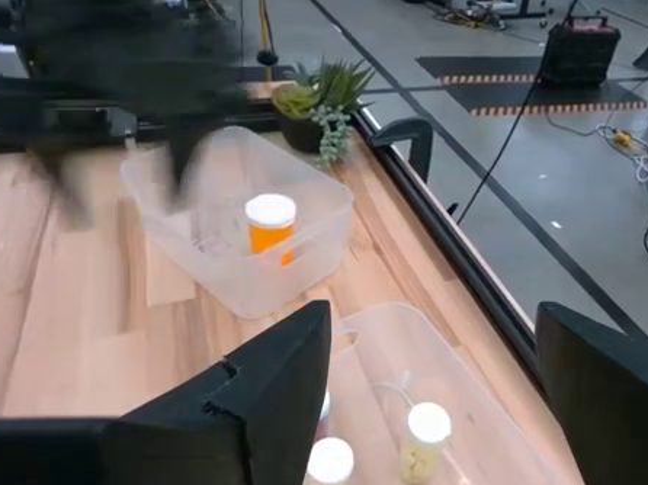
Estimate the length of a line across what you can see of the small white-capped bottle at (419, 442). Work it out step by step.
Physical size ~ 2.4 cm
Endpoints: (404, 440), (441, 447)
Size in the image = sqrt((441 - 404)**2 + (447 - 440)**2) = 38 px
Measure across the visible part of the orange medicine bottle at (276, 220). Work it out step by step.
Physical size ~ 4.0 cm
Endpoints: (248, 225), (294, 218)
Size in the image = sqrt((294 - 248)**2 + (225 - 218)**2) = 47 px
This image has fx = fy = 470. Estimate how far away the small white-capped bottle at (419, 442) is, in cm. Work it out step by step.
Depth = focal length * physical size / size in the image = 470 * 2.4 / 38 = 29.7 cm
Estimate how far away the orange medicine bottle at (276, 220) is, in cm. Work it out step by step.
Depth = focal length * physical size / size in the image = 470 * 4.0 / 47 = 40.0 cm
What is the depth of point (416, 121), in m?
0.667
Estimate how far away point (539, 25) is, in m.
4.651
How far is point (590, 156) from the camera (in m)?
2.608
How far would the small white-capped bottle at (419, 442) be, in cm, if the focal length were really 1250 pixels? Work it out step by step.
Depth = focal length * physical size / size in the image = 1250 * 2.4 / 38 = 78.9 cm
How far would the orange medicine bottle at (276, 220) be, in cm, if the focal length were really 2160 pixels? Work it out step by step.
Depth = focal length * physical size / size in the image = 2160 * 4.0 / 47 = 183.8 cm
